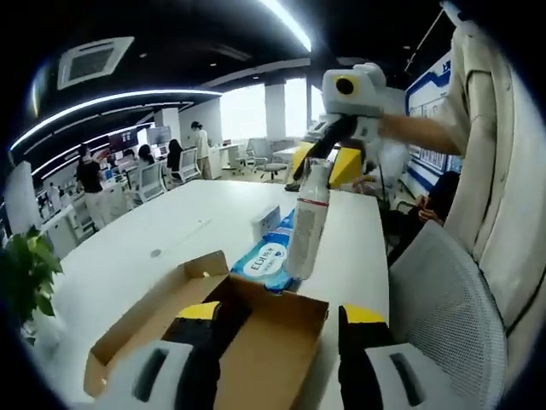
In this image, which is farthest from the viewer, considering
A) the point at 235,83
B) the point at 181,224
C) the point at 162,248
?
the point at 235,83

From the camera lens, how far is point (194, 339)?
61 mm

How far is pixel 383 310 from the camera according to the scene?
271 millimetres

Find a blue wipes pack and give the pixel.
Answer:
(264, 261)

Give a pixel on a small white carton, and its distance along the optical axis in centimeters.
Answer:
(268, 219), 50.0 centimeters

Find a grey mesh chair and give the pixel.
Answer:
(456, 317)

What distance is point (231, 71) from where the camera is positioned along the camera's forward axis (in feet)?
9.858

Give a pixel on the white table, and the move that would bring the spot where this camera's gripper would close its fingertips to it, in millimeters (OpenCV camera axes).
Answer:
(171, 231), offset (-386, -19, 424)

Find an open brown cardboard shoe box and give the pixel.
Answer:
(141,330)

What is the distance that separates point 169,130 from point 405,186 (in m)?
4.988

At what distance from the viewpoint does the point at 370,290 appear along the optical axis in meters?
0.319

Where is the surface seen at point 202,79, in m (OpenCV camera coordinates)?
(-1.993, -3.611, 3.142)

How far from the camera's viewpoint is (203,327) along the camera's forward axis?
0.236 ft

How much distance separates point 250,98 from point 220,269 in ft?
16.346

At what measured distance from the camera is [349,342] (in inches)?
2.66

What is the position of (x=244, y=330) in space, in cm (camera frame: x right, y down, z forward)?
(-6.1, 17.9, 25.6)

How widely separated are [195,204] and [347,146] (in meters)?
0.742

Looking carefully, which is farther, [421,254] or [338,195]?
[338,195]

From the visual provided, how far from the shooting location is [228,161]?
14.136ft

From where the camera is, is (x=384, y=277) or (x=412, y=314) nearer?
(x=412, y=314)

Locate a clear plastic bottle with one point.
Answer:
(307,224)

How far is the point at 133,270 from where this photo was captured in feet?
1.206

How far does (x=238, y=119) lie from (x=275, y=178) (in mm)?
2505
